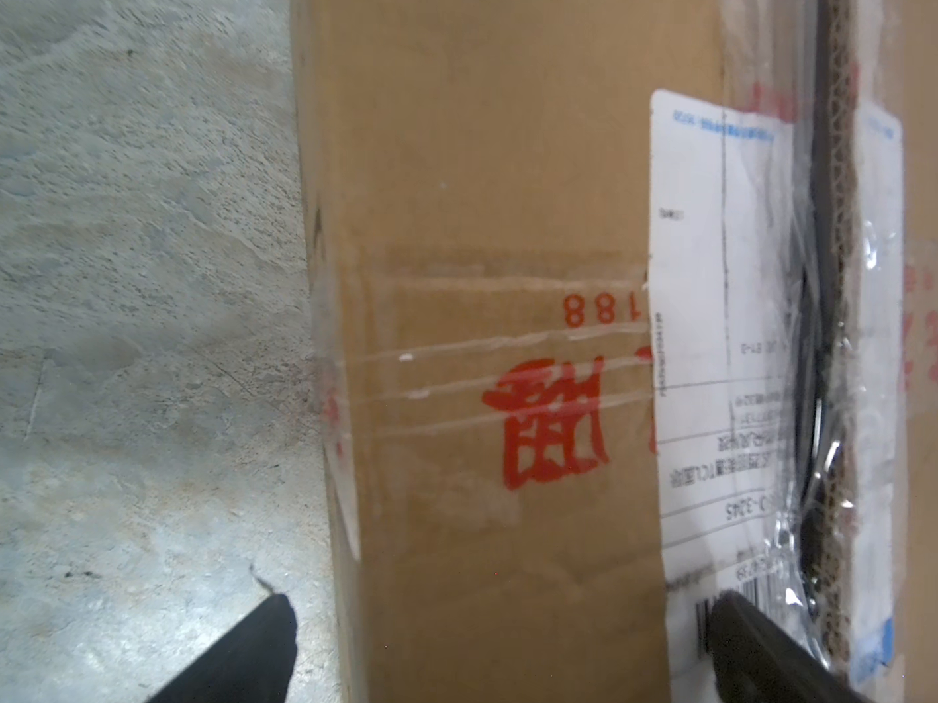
- Suppose the image is mirrored so that its top and bottom trade places. Is the white label at (722, 301) then on the left or right side?
- right
- In the camera's view, shifting the gripper which way, right or left, would narrow the sideways gap to the white label at (722, 301)?
- right
